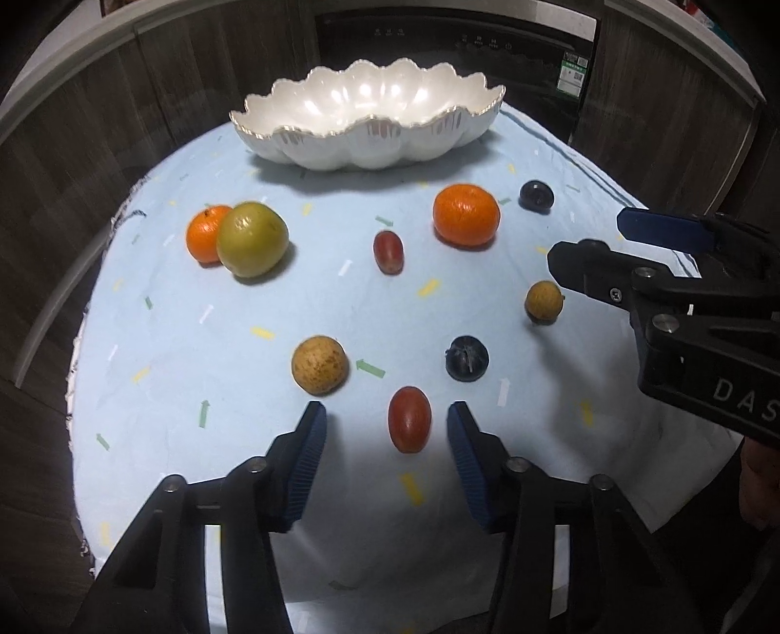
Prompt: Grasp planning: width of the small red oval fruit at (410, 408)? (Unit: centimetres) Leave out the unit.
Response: 1.8

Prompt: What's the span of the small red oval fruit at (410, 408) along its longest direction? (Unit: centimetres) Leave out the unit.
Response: 2.9

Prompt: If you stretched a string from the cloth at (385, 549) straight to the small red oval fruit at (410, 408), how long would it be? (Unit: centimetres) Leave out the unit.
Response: 6.5

